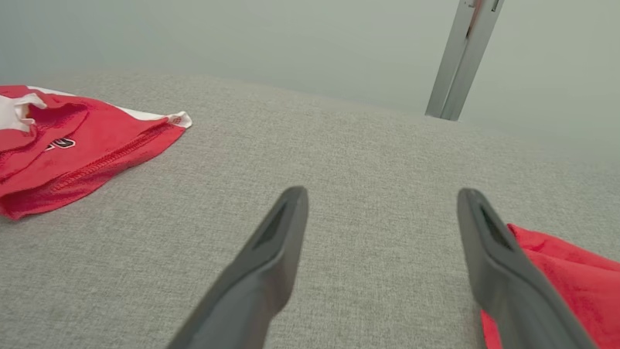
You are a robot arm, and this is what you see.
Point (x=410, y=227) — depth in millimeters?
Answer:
275 millimeters
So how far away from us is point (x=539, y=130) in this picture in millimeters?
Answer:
756 millimeters
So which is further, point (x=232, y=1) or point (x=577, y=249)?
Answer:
Point (x=232, y=1)
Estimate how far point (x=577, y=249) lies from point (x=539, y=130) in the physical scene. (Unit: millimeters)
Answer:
618 millimeters
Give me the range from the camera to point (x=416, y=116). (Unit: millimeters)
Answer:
475 millimeters
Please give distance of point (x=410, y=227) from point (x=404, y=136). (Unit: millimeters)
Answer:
151 millimeters
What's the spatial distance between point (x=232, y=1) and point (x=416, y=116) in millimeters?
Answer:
437 millimeters
